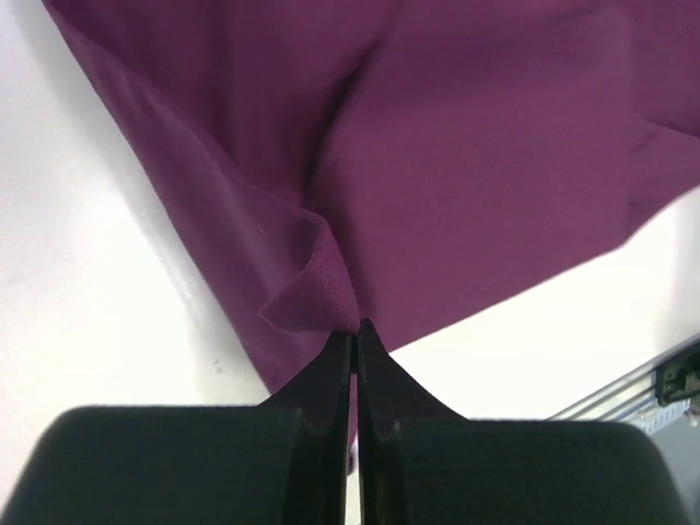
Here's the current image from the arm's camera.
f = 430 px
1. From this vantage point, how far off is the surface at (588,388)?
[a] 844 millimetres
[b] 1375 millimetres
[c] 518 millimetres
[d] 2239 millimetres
[c] 518 millimetres
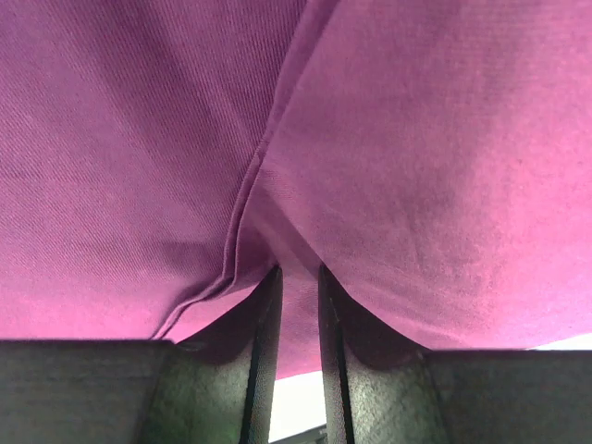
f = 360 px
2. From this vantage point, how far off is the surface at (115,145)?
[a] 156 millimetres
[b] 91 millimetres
[b] 91 millimetres
